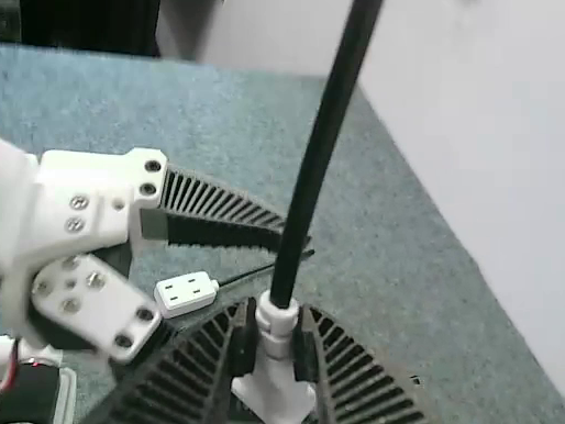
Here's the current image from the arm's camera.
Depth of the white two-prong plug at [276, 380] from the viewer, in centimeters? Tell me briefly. Roughly 12.9 cm.
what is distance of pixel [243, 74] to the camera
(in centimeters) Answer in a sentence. Pixel [243, 74] sits about 74.0 cm away.
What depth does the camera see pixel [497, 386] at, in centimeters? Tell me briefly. Depth: 51.4 cm.
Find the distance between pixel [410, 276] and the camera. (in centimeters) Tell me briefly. About 57.9 cm.
